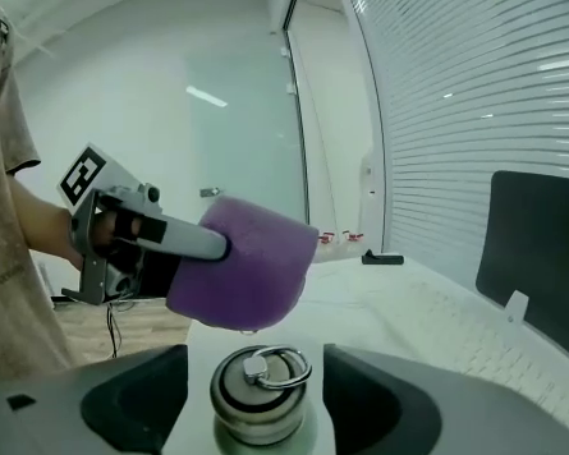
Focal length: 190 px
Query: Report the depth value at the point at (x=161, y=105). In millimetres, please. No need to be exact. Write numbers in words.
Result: One thousand three hundred fifty-eight millimetres
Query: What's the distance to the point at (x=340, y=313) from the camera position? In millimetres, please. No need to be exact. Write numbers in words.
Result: Three hundred thirty-two millimetres
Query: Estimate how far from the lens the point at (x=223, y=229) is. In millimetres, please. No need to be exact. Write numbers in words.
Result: One hundred sixty-one millimetres
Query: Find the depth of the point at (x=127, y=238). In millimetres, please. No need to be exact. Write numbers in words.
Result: One hundred thirty-four millimetres
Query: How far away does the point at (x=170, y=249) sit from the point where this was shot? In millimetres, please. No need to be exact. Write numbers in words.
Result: One hundred thirty-six millimetres
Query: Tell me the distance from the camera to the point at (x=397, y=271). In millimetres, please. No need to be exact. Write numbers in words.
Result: Four hundred seventy-nine millimetres
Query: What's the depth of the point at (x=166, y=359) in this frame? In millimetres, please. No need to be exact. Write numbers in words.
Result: Fifty-seven millimetres
